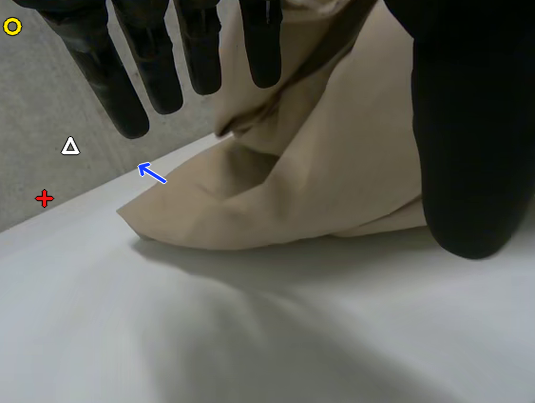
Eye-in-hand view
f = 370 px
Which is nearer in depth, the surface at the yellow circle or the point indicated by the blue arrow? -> The surface at the yellow circle
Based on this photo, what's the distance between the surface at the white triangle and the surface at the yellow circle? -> 0.192 m
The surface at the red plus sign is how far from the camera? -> 0.635 m
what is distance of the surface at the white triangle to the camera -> 0.640 m
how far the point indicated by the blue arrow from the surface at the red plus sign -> 0.168 m
